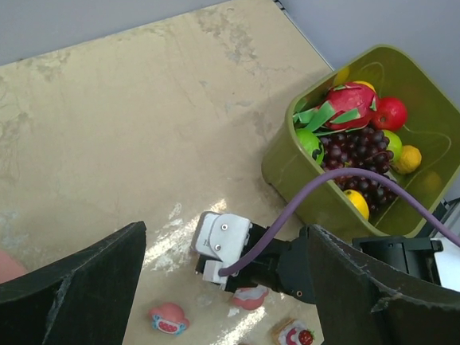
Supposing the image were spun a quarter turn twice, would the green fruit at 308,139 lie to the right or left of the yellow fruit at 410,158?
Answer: Right
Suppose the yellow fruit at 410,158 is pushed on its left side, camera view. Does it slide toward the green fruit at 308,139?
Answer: No
